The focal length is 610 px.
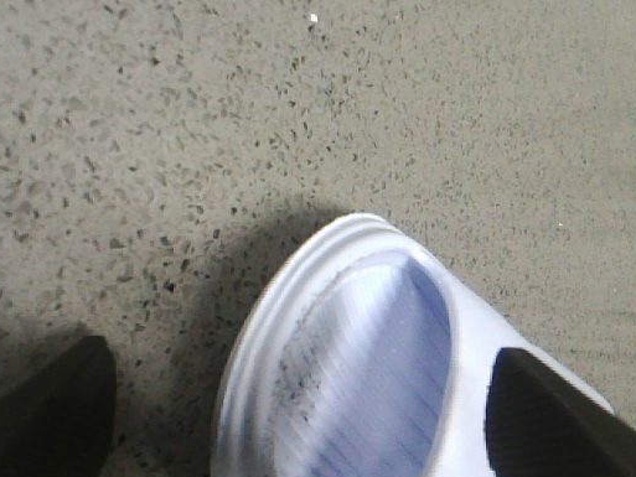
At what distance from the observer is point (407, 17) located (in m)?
0.220

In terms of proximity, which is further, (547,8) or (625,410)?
(625,410)

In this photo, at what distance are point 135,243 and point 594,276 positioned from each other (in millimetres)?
300

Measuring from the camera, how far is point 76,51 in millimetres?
125

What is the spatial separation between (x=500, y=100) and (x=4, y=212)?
0.727 feet

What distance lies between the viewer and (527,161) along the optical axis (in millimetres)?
295

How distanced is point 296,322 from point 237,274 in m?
0.033

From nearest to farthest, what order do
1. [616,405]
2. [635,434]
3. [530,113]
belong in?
[635,434] → [530,113] → [616,405]

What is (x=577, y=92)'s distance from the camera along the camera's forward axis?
350 mm

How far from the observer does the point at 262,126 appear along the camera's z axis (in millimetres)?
165

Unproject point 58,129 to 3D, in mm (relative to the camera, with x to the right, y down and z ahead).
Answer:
(-52, -22, 122)

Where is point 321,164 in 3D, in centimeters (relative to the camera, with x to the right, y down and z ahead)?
(0.1, -2.2, 18.3)

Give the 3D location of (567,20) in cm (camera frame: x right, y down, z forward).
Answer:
(13.8, -12.1, 34.1)

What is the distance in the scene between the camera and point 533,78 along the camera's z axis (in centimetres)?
30.4

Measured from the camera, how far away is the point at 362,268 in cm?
15.9

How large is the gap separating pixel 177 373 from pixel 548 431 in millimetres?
82

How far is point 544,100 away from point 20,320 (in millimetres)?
276

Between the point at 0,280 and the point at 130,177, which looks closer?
the point at 0,280

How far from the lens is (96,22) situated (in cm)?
12.9

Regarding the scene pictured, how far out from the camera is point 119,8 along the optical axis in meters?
0.133

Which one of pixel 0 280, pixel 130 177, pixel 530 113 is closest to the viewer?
pixel 0 280

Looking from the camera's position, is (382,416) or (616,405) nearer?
(382,416)

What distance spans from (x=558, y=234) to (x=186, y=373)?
0.779ft
